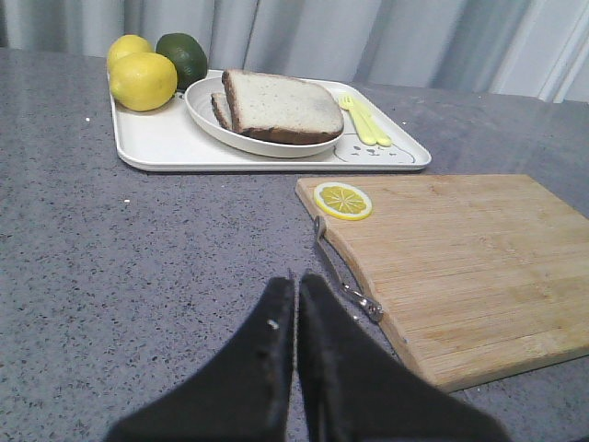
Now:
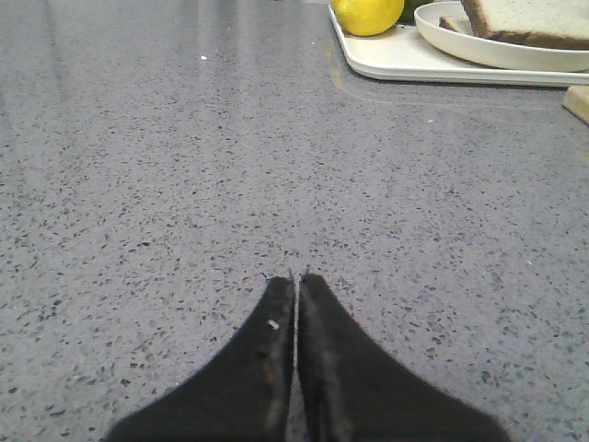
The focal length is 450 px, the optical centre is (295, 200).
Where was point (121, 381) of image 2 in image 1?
out of view
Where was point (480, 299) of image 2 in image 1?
hidden
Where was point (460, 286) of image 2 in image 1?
hidden
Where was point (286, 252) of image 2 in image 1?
[31, 405]
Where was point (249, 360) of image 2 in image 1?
on the gripper
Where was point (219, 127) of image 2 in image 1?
out of view
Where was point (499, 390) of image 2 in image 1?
out of view
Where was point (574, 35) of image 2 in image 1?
[307, 128]
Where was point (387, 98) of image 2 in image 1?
[153, 194]
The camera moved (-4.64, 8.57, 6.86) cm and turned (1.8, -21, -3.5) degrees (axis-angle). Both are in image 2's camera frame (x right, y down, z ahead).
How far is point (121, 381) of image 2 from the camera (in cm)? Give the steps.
Same point in image 1: out of view, so can't triangulate
Depth by eye ≈ 14.6 cm
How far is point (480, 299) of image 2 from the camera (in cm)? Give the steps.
Same point in image 1: hidden, so can't triangulate
Depth by eye ≈ 18.3 cm
